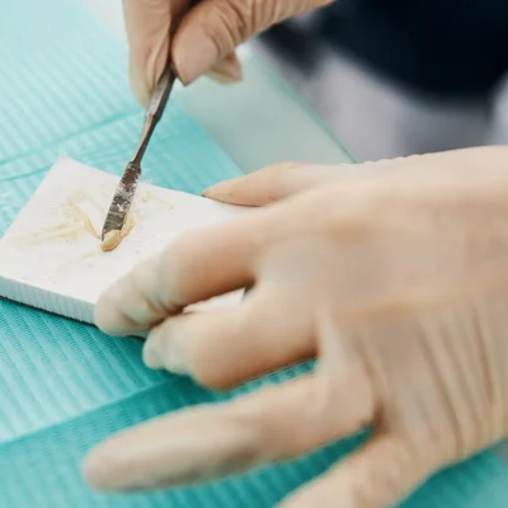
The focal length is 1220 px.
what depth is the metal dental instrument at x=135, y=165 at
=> It's roughly 38.3 cm from the lens.
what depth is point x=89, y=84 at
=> It's roughly 44.0 cm from the lens.
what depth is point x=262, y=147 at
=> It's roughly 42.1 cm from the lens.
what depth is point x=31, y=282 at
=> It's roughly 35.6 cm from the lens.
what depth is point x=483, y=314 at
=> It's roughly 31.7 cm from the lens.
